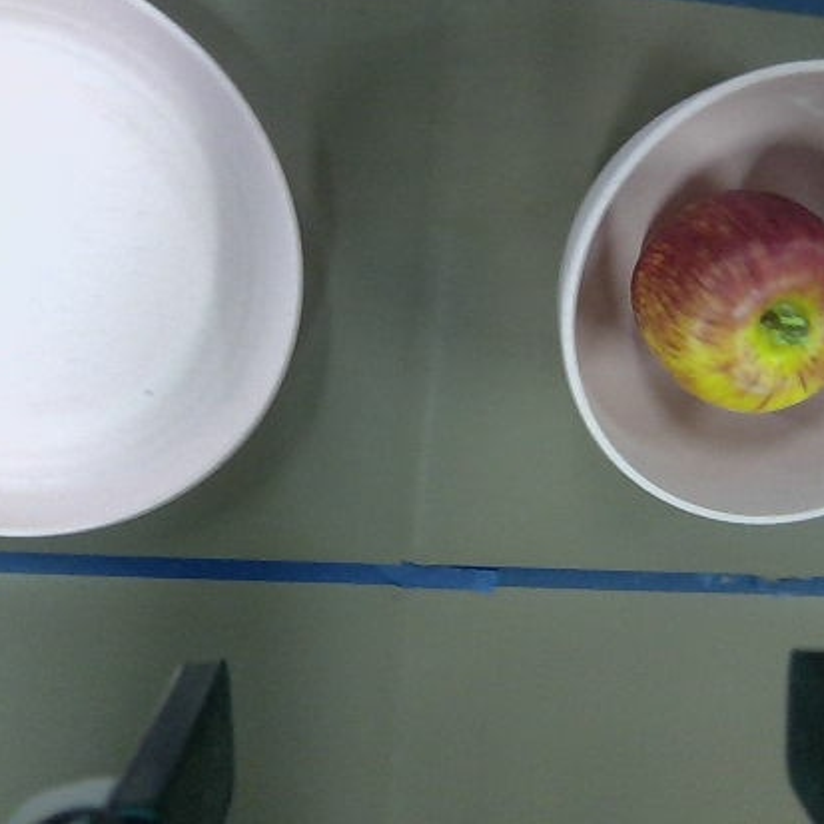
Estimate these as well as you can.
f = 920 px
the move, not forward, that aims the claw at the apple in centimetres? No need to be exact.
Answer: Right by 8 cm, up by 6 cm.
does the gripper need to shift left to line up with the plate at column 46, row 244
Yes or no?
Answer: Yes.
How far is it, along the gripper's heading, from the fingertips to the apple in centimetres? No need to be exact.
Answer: 13 cm.
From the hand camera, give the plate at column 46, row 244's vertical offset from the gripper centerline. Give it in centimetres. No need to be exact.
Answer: Up by 8 cm.
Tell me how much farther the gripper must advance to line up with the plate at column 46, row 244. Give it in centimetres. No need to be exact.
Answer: 17 cm.
